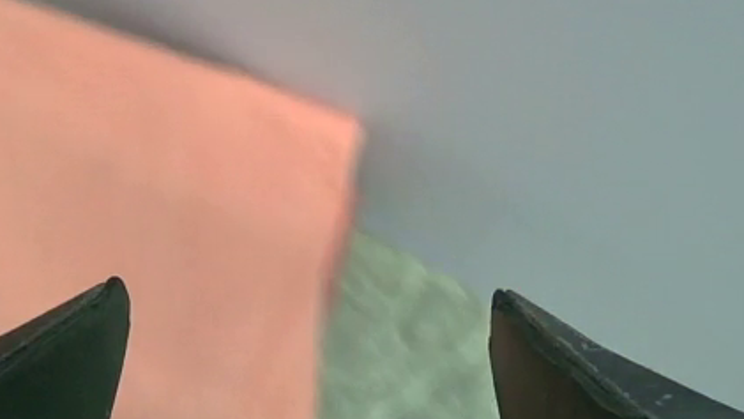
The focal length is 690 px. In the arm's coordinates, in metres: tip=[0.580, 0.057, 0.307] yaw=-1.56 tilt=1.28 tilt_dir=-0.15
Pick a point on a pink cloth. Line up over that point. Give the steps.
Pink cloth: at (64, 154)
Going straight down, the gripper lands at: (104, 398)
Error right in the image ~ -0.037 m
Error up in the image ~ 0.121 m
Image right, in the arm's axes = (cos(yaw), sin(yaw)) = (cos(-1.56), sin(-1.56)) = (0.011, -1.000)
Image up, in the arm's axes = (-sin(yaw), cos(yaw)) = (1.000, 0.011)
Move = error right * image right + error up * image up = -0.037 * (0.011, -1.000) + 0.121 * (1.000, 0.011) = (0.121, 0.038) m
New position = tip + move = (0.580, 0.057) + (0.121, 0.038) = (0.701, 0.095) m
Distance to move = sqrt(0.121**2 + 0.038**2) = 0.127 m
Lined up before the move (within 0.02 m)? 0.127 >= 0.02, so no
